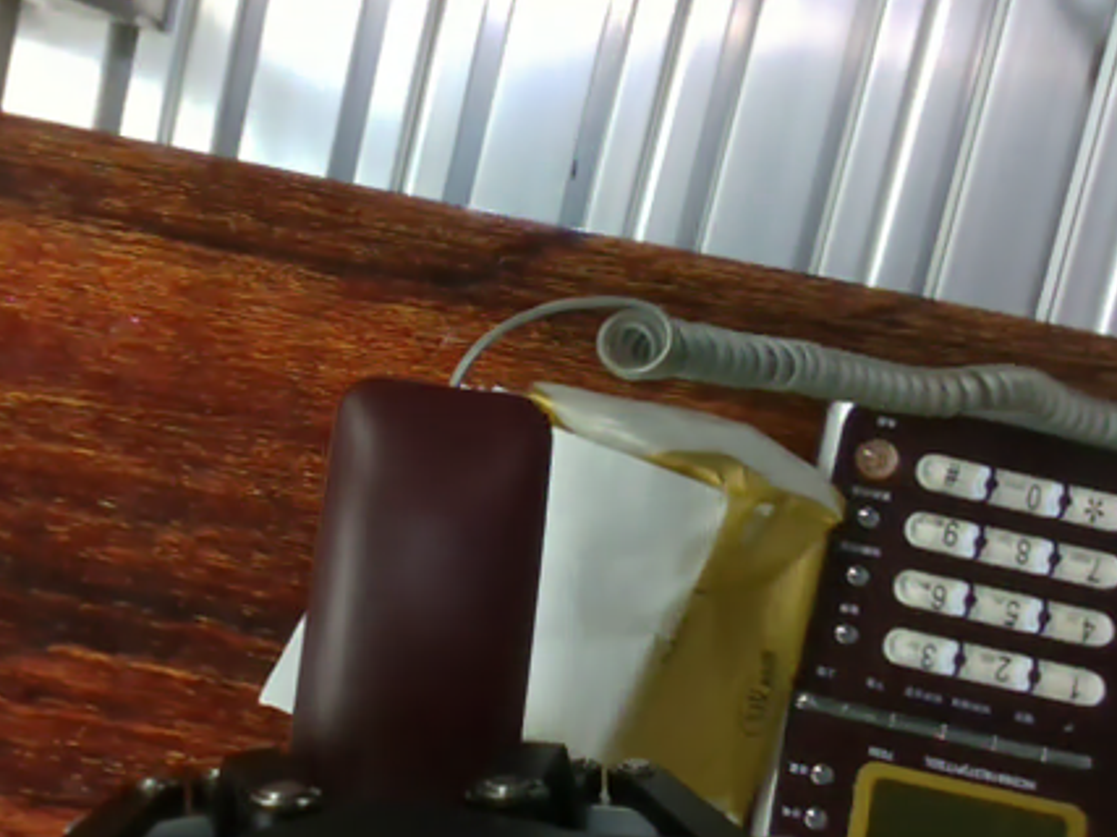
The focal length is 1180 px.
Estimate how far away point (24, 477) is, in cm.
40.4
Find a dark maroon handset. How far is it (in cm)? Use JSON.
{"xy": [427, 547], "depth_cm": 16.3}
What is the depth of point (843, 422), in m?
0.372
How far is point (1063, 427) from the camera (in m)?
0.372
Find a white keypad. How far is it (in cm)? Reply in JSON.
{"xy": [958, 479], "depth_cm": 37.0}
